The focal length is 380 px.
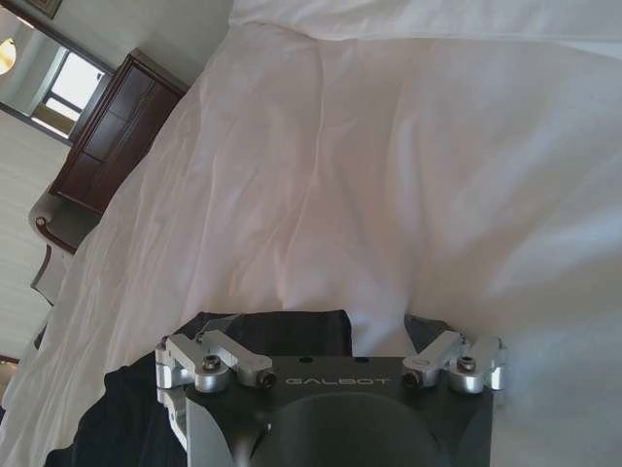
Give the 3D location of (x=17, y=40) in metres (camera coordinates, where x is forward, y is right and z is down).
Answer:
(2.579, -1.970, -1.340)

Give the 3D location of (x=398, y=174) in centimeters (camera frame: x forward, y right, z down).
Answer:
(23.2, 5.6, -3.8)

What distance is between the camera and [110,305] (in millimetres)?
660

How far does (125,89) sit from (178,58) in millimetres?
601

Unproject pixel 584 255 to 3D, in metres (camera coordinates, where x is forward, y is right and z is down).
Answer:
(0.140, 0.103, 0.007)

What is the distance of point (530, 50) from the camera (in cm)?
20.0

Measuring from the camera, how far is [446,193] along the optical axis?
199 millimetres

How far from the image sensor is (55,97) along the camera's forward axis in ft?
9.173

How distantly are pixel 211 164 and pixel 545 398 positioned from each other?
515 mm

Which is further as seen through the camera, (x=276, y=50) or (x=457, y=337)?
(x=276, y=50)

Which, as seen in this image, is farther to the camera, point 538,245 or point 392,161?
point 392,161

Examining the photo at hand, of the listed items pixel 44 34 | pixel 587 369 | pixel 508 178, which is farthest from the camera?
pixel 44 34

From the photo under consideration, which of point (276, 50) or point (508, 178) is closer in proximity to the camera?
point (508, 178)

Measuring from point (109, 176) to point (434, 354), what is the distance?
3.053m

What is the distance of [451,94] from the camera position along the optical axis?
0.230 meters

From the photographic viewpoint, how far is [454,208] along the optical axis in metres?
0.191

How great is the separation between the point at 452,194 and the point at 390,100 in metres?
0.115

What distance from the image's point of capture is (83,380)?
55.6cm

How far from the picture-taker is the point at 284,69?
53.0 centimetres

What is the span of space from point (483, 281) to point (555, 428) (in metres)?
0.059

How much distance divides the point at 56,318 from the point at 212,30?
100.01 inches

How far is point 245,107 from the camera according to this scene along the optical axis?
55.4 cm

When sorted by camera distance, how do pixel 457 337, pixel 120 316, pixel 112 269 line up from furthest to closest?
pixel 112 269, pixel 120 316, pixel 457 337
